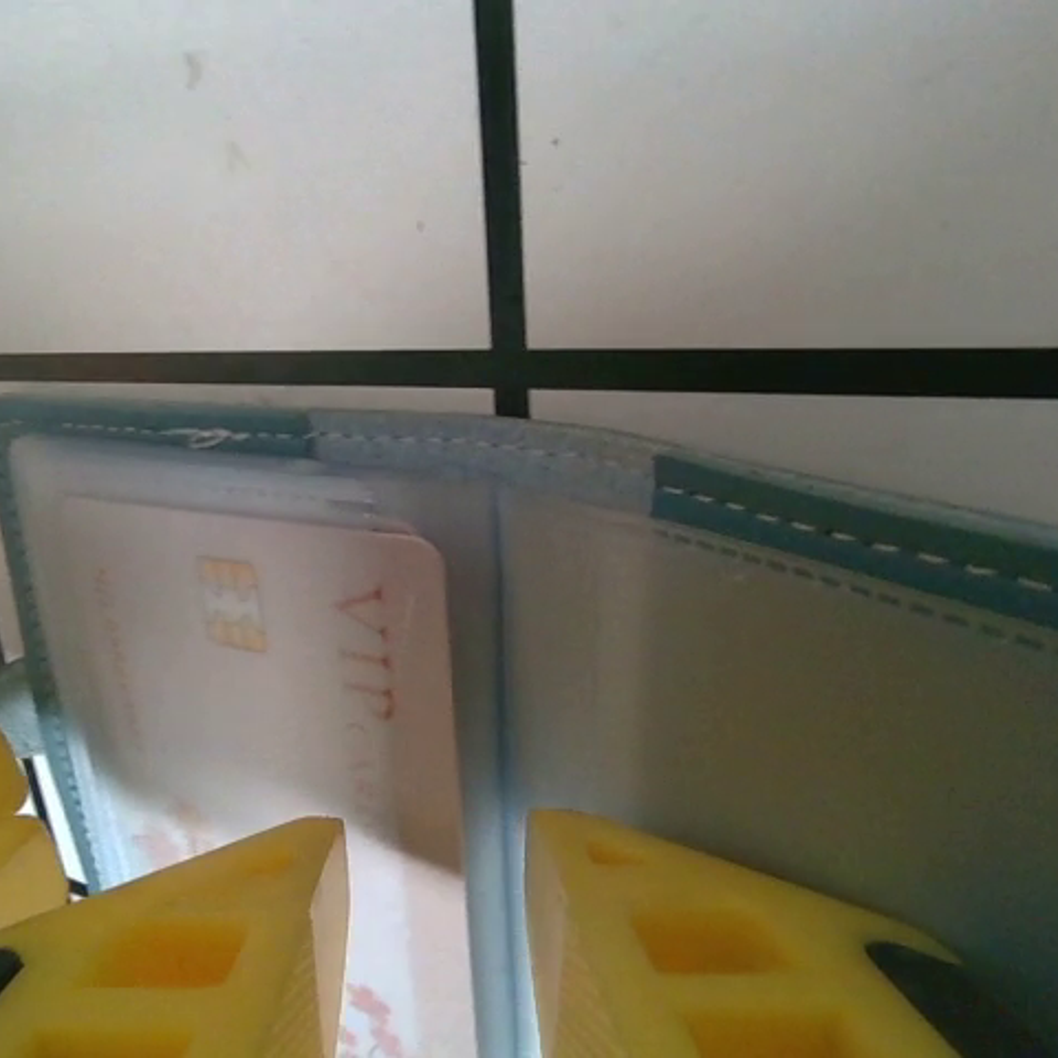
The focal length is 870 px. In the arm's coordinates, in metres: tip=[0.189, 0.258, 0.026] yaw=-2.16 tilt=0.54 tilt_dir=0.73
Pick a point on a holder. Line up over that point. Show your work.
Holder: pixel (816, 728)
Going straight down, the gripper lands at: (454, 835)
Error right in the image ≈ 0.034 m
Error up in the image ≈ 0.021 m
Image right, in the arm's axes = (cos(yaw), sin(yaw)) = (cos(-2.16), sin(-2.16)) = (-0.556, -0.831)
Image up, in the arm's axes = (-sin(yaw), cos(yaw)) = (0.831, -0.556)
Move = error right × image right + error up × image up = 0.034 × (-0.556, -0.831) + 0.021 × (0.831, -0.556) = (-0.001, -0.040) m
Goal = tip + move = (0.189, 0.258) + (-0.001, -0.040) = (0.188, 0.218) m
Distance to move = √((-0.001)² + (-0.040)²) = 0.040 m
Lined up before the move (within 0.02 m)? 0.040 ≥ 0.02, so no
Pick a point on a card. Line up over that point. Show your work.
Card: pixel (263, 640)
Going straight down, the gripper lands at: (454, 835)
Error right in the image ≈ -0.024 m
Error up in the image ≈ 0.020 m
Image right, in the arm's axes = (cos(yaw), sin(yaw)) = (cos(-2.16), sin(-2.16)) = (-0.556, -0.831)
Image up, in the arm's axes = (-sin(yaw), cos(yaw)) = (0.831, -0.556)
Move = error right × image right + error up × image up = -0.024 × (-0.556, -0.831) + 0.020 × (0.831, -0.556) = (0.030, 0.009) m
Goal = tip + move = (0.189, 0.258) + (0.030, 0.009) = (0.219, 0.267) m
Distance to move = √(0.030² + 0.009²) = 0.031 m
Lined up before the move (within 0.02 m)? 0.031 ≥ 0.02, so no
